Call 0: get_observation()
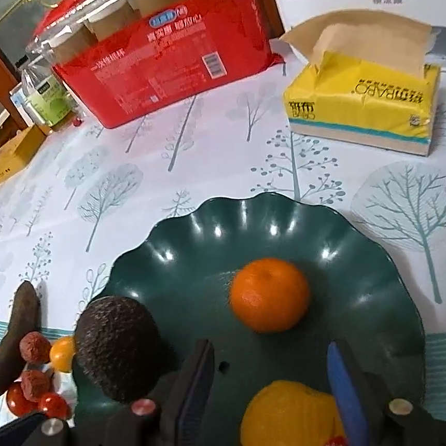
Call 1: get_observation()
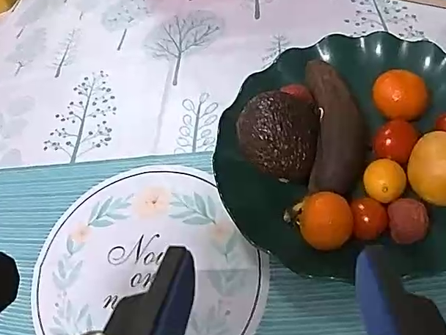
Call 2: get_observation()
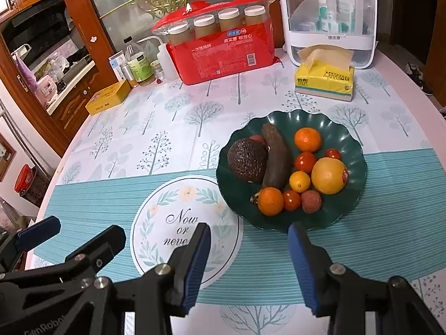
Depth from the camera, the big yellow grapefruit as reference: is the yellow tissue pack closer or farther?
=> farther
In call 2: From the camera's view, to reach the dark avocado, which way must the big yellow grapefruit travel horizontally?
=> left
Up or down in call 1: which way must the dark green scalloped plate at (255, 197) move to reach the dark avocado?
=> up
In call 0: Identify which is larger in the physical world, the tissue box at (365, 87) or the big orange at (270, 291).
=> the tissue box
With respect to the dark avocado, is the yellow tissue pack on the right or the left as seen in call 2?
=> right
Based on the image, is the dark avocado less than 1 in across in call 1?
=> no
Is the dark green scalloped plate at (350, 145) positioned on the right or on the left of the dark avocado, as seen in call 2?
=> right
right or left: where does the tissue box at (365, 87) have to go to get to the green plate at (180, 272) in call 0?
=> left
